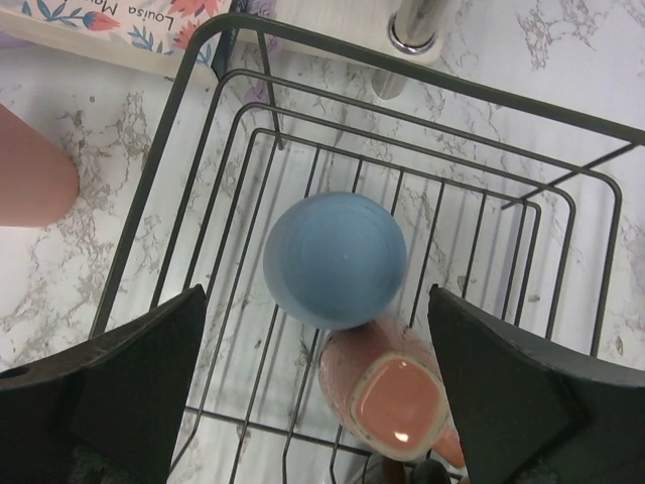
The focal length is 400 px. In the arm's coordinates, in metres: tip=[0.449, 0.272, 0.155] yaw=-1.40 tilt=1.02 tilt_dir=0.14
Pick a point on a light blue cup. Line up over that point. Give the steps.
Light blue cup: pixel (335, 249)
Spot straight below the gripper: (314, 298)
Gap right in the picture ≈ 0.007 m
Gap up in the picture ≈ 0.019 m
Picture right, in the arm's axes = (cos(yaw), sin(yaw)) = (cos(-1.40), sin(-1.40)) = (0.170, -0.985)
Picture up, in the arm's axes = (-sin(yaw), cos(yaw)) = (0.985, 0.170)
Move = gap right × picture right + gap up × picture up = 0.007 × (0.170, -0.985) + 0.019 × (0.985, 0.170) = (0.020, -0.004) m
New position = tip + move = (0.449, 0.272) + (0.020, -0.004) = (0.469, 0.268) m
Length of the move = √(0.020² + (-0.004)²) = 0.02040 m
Already lined up (within 0.02 m)? 0.02040 ≥ 0.02, so no
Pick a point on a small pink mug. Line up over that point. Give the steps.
Small pink mug: pixel (379, 377)
Spot straight below the gripper: (314, 298)
Gap right in the picture ≈ 0.028 m
Gap up in the picture ≈ -0.035 m
Picture right, in the arm's axes = (cos(yaw), sin(yaw)) = (cos(-1.40), sin(-1.40)) = (0.170, -0.985)
Picture up, in the arm's axes = (-sin(yaw), cos(yaw)) = (0.985, 0.170)
Move = gap right × picture right + gap up × picture up = 0.028 × (0.170, -0.985) + (-0.035) × (0.985, 0.170) = (-0.030, -0.034) m
New position = tip + move = (0.449, 0.272) + (-0.030, -0.034) = (0.419, 0.238) m
Length of the move = √((-0.030)² + (-0.034)²) = 0.045 m
Already lined up (within 0.02 m)? 0.045 ≥ 0.02, so no
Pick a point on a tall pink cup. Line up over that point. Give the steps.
Tall pink cup: pixel (38, 176)
Spot straight below the gripper: (314, 298)
Gap right in the picture ≈ -0.162 m
Gap up in the picture ≈ 0.073 m
Picture right, in the arm's axes = (cos(yaw), sin(yaw)) = (cos(-1.40), sin(-1.40)) = (0.170, -0.985)
Picture up, in the arm's axes = (-sin(yaw), cos(yaw)) = (0.985, 0.170)
Move = gap right × picture right + gap up × picture up = -0.162 × (0.170, -0.985) + 0.073 × (0.985, 0.170) = (0.044, 0.172) m
New position = tip + move = (0.449, 0.272) + (0.044, 0.172) = (0.493, 0.444) m
Length of the move = √(0.044² + 0.172²) = 0.178 m
Already lined up (within 0.02 m)? 0.178 ≥ 0.02, so no
